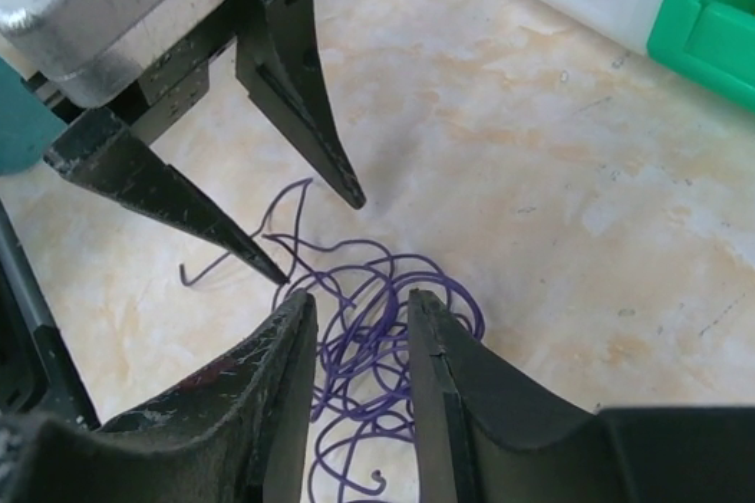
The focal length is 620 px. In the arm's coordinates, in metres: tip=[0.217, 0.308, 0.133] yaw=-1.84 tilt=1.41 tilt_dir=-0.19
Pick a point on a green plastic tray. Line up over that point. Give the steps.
Green plastic tray: at (728, 48)
Going straight down, the gripper lands at: (506, 404)
Gap right in the picture ≈ 0.105 m
Gap up in the picture ≈ 0.102 m
Picture right, in the arm's axes = (cos(yaw), sin(yaw)) = (cos(-1.84), sin(-1.84)) = (-0.266, -0.964)
Picture up, in the arm's axes = (-sin(yaw), cos(yaw)) = (0.964, -0.266)
Move = gap right × picture right + gap up × picture up = 0.105 × (-0.266, -0.964) + 0.102 × (0.964, -0.266) = (0.070, -0.128) m
Target = tip + move = (0.217, 0.308) + (0.070, -0.128) = (0.287, 0.180) m
Distance to move = √(0.070² + (-0.128)²) = 0.146 m
Lined up to begin with (within 0.02 m)? 0.146 ≥ 0.02, so no
